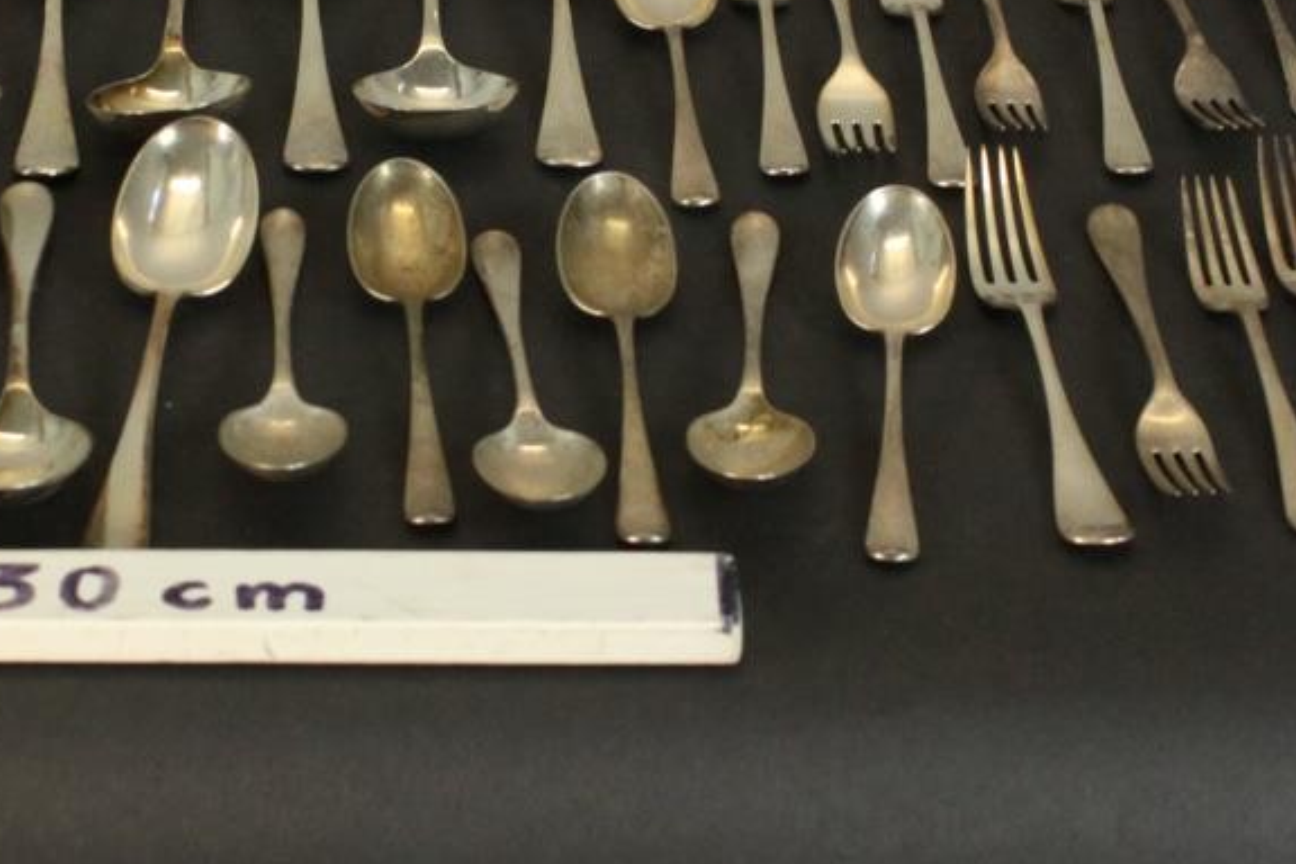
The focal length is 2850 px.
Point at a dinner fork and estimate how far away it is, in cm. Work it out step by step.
Pixel: (1033, 298)
Edges: (982, 151), (1096, 541)
Span in the image = √((1096 - 982)² + (541 - 151)²) = 406 px
Real span ≈ 11.4 cm
Distance = focal length × real span / span in the image = 2850 × 11.4 / 406 = 80.0 cm
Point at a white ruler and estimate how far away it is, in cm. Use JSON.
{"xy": [163, 606], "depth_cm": 67.6}
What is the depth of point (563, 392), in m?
0.764
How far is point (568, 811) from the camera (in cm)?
67.0
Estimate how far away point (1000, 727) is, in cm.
67.9
